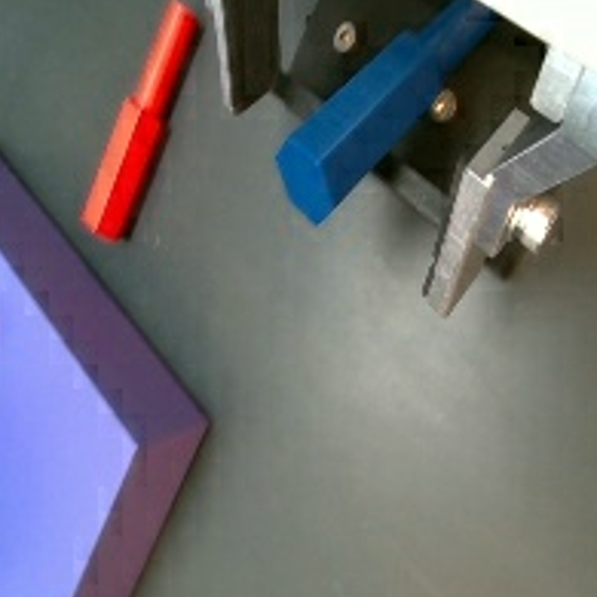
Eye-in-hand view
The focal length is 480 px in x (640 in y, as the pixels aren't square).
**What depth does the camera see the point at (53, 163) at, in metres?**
About 0.300m.

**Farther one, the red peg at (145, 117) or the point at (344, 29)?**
The red peg at (145, 117).

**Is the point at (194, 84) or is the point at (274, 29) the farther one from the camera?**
The point at (194, 84).

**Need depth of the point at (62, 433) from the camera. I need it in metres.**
About 0.214m.

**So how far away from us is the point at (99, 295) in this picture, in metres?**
About 0.265m.

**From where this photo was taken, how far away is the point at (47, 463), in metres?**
About 0.218m.

